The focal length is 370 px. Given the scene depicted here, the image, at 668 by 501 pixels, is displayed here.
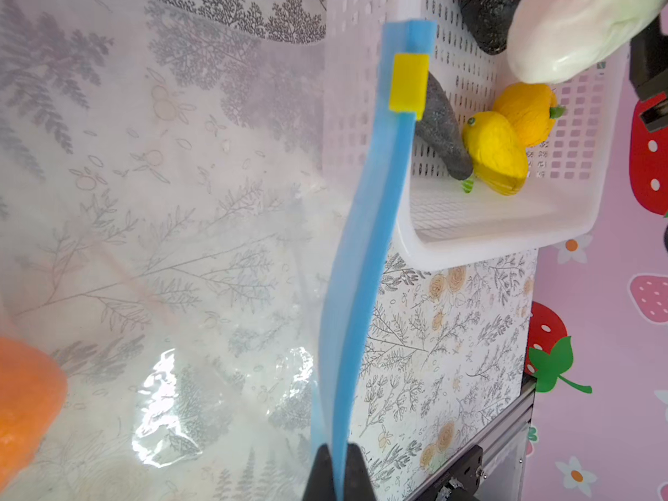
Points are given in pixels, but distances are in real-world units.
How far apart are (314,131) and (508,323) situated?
0.439 meters

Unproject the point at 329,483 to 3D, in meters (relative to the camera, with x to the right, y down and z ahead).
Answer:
(-0.001, 0.046, 0.077)

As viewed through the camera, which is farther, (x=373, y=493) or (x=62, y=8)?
(x=62, y=8)

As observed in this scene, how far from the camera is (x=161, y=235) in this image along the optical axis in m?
0.207

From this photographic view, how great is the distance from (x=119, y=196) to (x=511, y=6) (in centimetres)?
32.9

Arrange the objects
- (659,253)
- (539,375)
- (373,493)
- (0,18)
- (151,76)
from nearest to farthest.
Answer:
(373,493) < (0,18) < (151,76) < (659,253) < (539,375)

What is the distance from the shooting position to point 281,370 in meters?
0.279

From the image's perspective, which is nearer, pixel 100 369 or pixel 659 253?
pixel 100 369

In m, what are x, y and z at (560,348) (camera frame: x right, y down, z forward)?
(0.396, 0.160, 0.636)

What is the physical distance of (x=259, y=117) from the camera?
234 mm

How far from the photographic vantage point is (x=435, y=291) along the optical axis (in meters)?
0.403

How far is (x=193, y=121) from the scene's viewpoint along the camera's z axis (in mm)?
209

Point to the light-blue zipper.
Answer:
(364,259)

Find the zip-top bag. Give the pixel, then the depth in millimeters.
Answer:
[180,225], 213 millimeters

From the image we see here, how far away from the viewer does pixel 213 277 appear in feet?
0.757

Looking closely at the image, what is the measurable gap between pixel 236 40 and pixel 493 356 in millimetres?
503

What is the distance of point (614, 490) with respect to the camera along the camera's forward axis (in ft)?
1.959

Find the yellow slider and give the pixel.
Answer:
[408,82]

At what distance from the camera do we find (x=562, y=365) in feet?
2.091

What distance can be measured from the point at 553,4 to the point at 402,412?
1.168 ft
